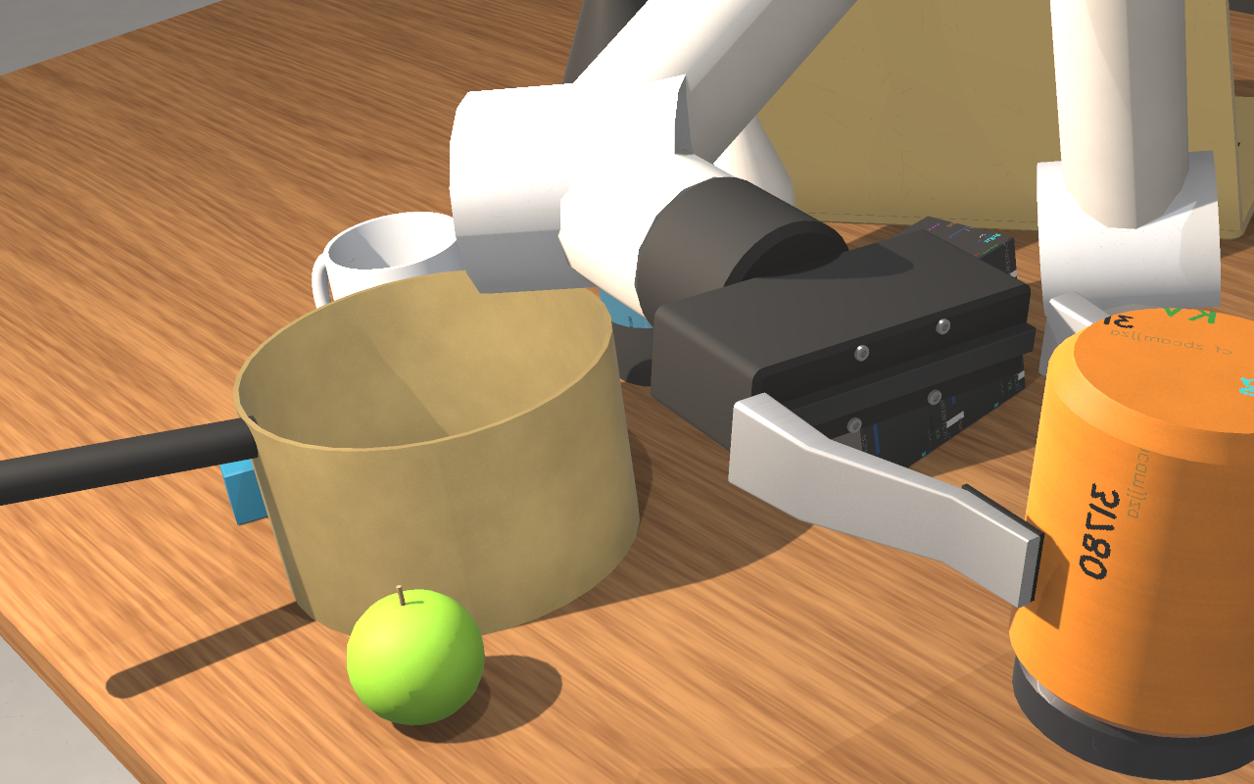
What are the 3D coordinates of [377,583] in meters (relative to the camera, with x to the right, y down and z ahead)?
(-0.125, 0.096, 1.075)

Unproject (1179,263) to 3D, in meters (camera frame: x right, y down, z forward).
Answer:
(0.258, -0.060, 1.002)

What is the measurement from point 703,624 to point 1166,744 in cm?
49.4

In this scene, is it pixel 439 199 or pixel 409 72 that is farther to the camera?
pixel 409 72

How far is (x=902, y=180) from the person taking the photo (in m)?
1.418

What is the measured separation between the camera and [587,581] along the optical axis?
1.105 metres

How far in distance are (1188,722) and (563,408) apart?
524mm

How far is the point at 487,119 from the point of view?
2.532 ft

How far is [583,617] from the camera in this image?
3.563 ft

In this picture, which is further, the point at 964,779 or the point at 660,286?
the point at 964,779

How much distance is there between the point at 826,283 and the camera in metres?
0.690

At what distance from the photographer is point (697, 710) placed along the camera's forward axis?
3.290 ft

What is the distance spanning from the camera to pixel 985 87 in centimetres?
134.6

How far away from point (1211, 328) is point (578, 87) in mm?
276

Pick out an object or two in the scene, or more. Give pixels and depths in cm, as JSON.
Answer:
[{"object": "pot", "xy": [421, 505], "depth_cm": 104.6}]

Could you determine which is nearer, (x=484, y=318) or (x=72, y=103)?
(x=484, y=318)

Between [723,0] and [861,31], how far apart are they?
0.593 metres

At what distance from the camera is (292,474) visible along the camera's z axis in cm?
106.4
